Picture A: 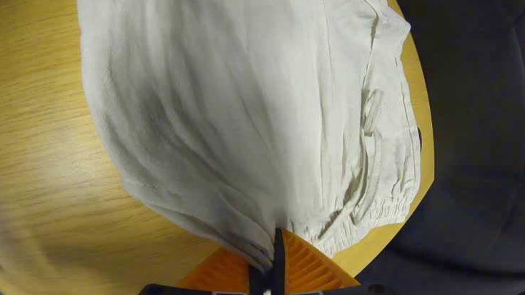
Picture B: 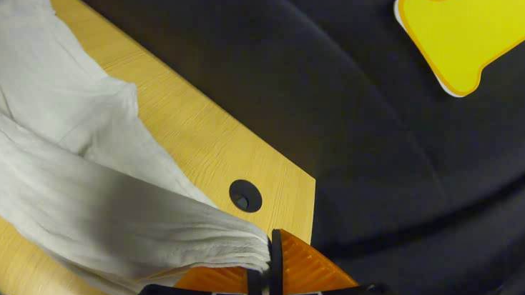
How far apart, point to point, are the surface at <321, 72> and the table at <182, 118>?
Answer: approximately 20.6 centimeters
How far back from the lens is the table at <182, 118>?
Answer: approximately 31.7 centimeters
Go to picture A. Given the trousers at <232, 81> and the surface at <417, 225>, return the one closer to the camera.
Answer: the trousers at <232, 81>
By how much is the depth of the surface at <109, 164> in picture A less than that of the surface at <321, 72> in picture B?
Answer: 17.2 centimeters
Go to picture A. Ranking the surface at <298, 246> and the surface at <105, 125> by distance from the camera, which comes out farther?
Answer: the surface at <298, 246>
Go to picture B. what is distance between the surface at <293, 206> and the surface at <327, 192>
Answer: approximately 13.5 centimeters
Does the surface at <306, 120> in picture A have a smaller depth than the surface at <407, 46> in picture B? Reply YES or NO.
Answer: YES
